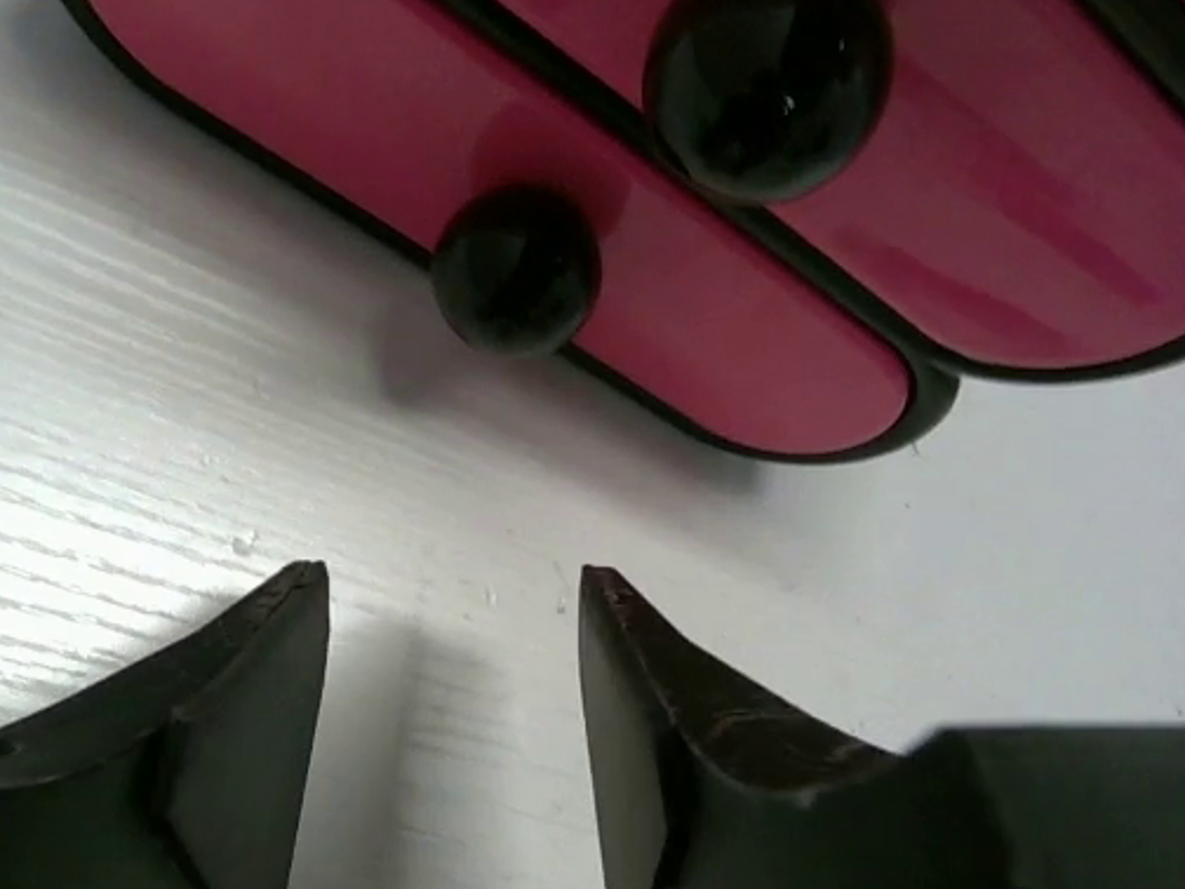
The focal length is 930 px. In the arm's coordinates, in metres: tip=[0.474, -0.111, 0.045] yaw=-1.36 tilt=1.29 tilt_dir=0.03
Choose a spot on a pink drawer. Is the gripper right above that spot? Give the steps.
Pink drawer: at (248, 8)
Spot straight below the gripper: (370, 617)
Error right in the image ≈ -0.046 m
Error up in the image ≈ 0.087 m
Image right, in the arm's axes = (cos(yaw), sin(yaw)) = (cos(-1.36), sin(-1.36)) = (0.209, -0.978)
Image up, in the arm's axes = (-sin(yaw), cos(yaw)) = (0.978, 0.209)
Move = error right × image right + error up × image up = -0.046 × (0.209, -0.978) + 0.087 × (0.978, 0.209) = (0.075, 0.063) m
Target = tip + move = (0.474, -0.111) + (0.075, 0.063) = (0.549, -0.048) m
Distance to move = √(0.075² + 0.063²) = 0.098 m
Lined up (within 0.02 m)? 0.098 ≥ 0.02, so no
